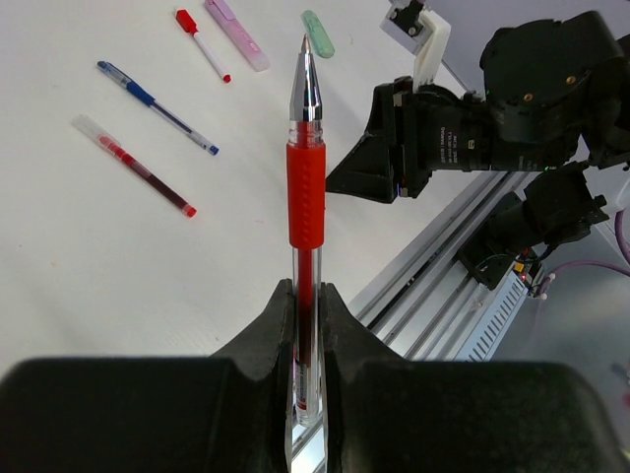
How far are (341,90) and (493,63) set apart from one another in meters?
0.35

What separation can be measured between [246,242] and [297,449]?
199 millimetres

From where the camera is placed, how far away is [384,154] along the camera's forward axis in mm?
334

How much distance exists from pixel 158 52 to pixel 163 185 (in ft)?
0.59

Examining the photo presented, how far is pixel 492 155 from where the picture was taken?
0.972ft

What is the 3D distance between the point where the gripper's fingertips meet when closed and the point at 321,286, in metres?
0.02

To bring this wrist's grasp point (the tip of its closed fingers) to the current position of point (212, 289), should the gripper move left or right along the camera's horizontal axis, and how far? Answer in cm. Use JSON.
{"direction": "left", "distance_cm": 9.6}

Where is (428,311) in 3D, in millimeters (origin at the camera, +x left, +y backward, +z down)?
(-135, -461, 86)

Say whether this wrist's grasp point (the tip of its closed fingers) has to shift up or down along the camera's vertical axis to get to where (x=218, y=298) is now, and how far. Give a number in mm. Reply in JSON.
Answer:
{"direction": "down", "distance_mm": 35}

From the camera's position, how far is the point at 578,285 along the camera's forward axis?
61.6 centimetres

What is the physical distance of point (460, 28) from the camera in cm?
75.1

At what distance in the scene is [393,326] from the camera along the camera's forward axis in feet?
1.42

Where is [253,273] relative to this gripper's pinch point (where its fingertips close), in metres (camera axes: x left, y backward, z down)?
(0.061, -0.235, 0.014)

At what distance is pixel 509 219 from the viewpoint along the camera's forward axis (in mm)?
529

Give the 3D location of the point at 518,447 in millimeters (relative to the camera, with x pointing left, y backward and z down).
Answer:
(-16, -30, 16)

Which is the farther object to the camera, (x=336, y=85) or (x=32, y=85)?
(x=336, y=85)

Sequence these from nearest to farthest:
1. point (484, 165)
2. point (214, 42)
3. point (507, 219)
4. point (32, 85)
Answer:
point (484, 165) → point (32, 85) → point (214, 42) → point (507, 219)

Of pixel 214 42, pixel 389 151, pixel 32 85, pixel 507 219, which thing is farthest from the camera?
pixel 507 219

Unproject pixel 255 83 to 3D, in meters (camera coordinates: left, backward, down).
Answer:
(0.078, -0.486, -0.199)

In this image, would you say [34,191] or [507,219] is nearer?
[34,191]

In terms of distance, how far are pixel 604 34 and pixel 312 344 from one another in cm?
22.9

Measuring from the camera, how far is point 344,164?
0.36m

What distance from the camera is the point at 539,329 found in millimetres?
534

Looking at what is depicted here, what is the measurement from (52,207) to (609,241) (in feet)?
2.86

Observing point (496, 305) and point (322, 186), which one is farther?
point (496, 305)

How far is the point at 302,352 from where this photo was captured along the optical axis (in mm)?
127

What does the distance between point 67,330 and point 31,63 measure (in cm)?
26.5
